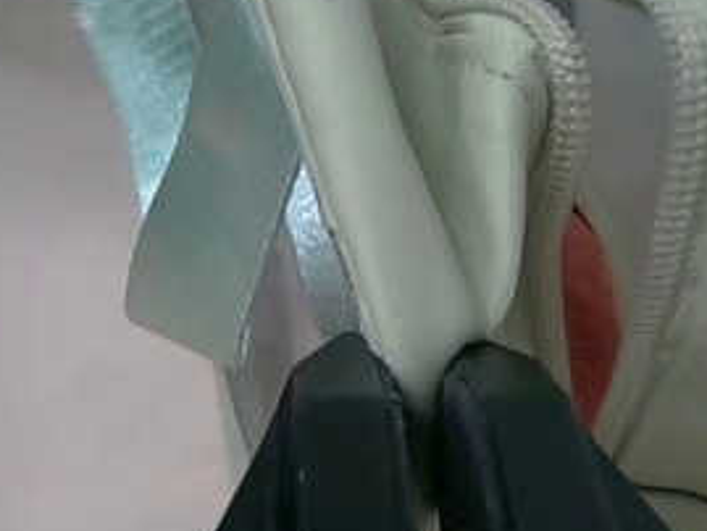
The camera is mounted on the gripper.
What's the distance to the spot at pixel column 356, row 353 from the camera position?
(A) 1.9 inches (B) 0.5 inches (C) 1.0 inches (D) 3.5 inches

(D) 3.5 inches

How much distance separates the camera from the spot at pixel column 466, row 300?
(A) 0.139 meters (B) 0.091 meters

(B) 0.091 meters

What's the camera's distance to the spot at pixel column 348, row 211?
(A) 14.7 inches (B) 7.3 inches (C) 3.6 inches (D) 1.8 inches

(C) 3.6 inches

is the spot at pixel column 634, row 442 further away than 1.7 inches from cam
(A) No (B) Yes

(B) Yes

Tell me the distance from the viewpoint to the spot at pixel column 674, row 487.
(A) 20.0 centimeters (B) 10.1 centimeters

(B) 10.1 centimeters

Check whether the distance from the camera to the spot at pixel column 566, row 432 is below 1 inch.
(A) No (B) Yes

(A) No

